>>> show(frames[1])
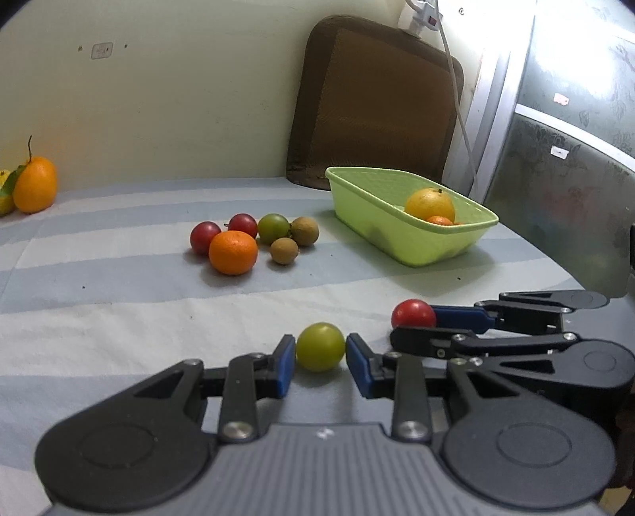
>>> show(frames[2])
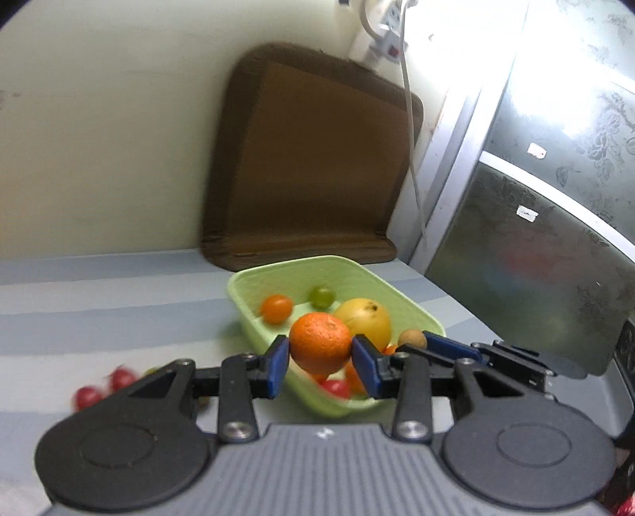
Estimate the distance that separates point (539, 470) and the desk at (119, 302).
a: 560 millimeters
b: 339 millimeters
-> b
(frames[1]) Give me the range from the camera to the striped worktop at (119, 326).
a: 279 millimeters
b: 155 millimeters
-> b
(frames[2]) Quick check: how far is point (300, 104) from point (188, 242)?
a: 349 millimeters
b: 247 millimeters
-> b
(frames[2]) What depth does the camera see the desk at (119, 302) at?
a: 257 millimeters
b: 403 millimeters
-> a
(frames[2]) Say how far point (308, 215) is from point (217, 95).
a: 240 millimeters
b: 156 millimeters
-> a
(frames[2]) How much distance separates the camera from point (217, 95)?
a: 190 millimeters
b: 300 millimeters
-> b
